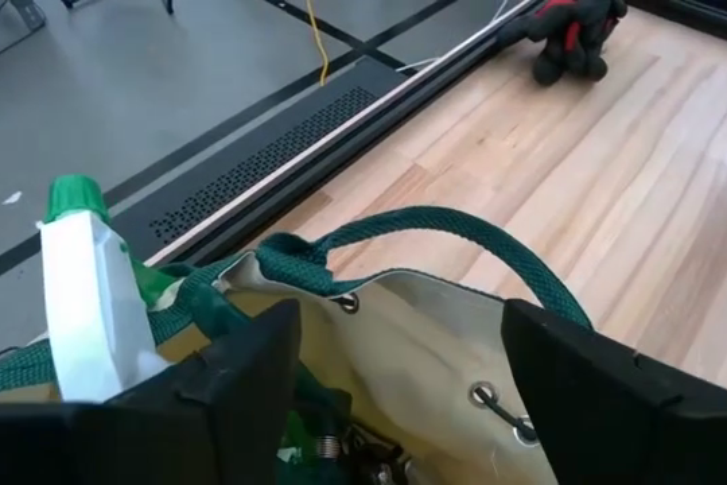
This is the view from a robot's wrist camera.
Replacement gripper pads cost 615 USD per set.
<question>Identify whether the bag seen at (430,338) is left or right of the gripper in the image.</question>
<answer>right</answer>
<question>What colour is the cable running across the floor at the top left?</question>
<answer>Yellow</answer>
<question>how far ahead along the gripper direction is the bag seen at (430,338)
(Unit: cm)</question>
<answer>3.1</answer>
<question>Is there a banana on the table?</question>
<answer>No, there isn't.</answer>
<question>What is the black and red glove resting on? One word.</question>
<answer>Table</answer>
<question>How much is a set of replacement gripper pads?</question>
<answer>615 USD</answer>
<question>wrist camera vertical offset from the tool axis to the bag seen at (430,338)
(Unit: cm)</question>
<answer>down 2.4</answer>
